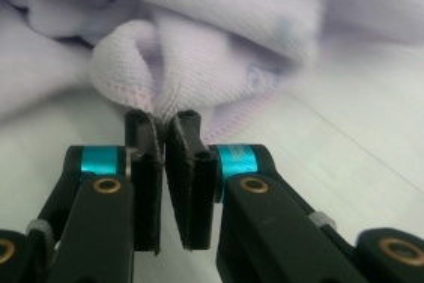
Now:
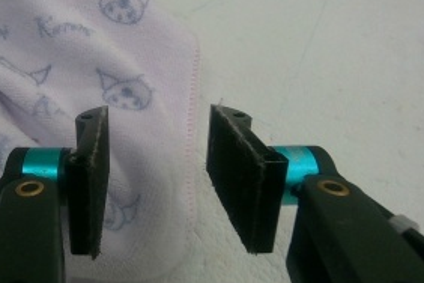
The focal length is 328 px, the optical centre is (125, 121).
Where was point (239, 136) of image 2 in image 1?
on the gripper
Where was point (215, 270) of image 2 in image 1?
out of view
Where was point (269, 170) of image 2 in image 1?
on the gripper
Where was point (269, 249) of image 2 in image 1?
on the gripper
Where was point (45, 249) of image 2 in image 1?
on the gripper
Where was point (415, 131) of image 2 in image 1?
out of view
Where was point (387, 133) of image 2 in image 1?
out of view
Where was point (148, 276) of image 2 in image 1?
out of view
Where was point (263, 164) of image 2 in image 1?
on the gripper
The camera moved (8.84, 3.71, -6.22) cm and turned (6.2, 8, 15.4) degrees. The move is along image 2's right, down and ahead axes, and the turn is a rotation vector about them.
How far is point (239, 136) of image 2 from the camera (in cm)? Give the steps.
In image 1: it moves with the camera, so can't triangulate
Estimated depth ≈ 8.3 cm
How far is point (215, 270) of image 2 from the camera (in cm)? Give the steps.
In image 1: out of view, so can't triangulate
Estimated depth ≈ 12.8 cm
